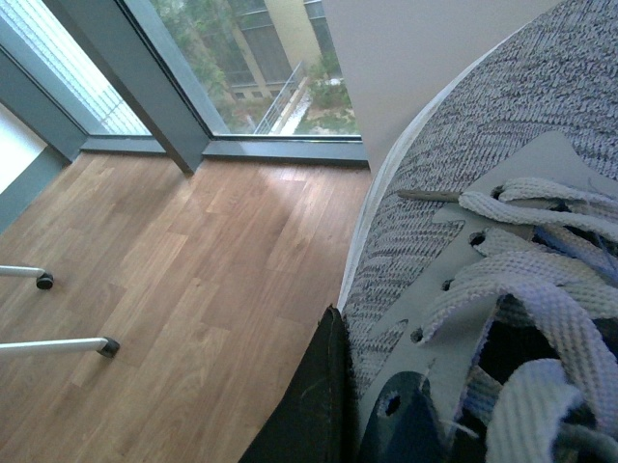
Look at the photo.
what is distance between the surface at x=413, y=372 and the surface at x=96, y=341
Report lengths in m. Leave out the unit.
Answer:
1.094
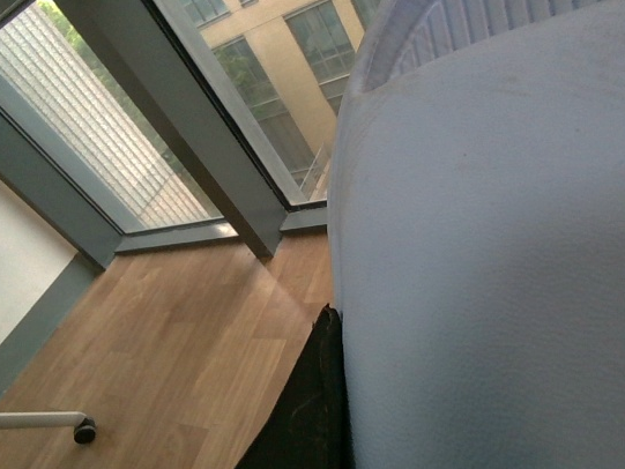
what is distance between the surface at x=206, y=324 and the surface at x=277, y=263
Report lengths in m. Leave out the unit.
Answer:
0.235
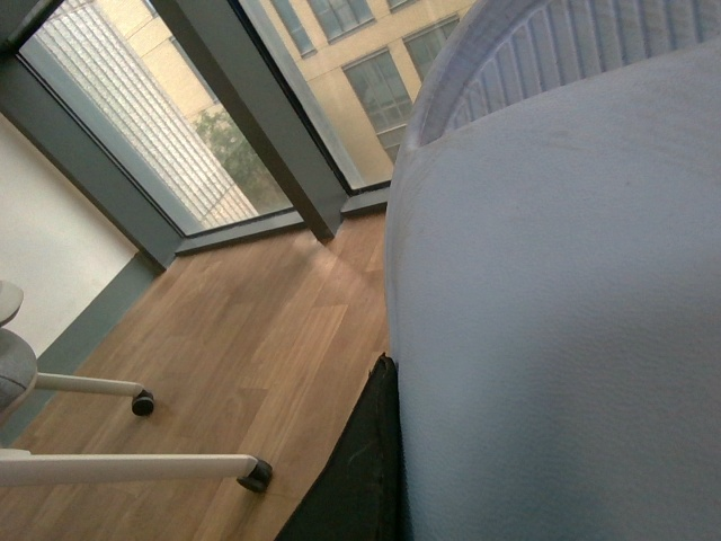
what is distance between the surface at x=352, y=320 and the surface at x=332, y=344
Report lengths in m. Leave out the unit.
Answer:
0.070
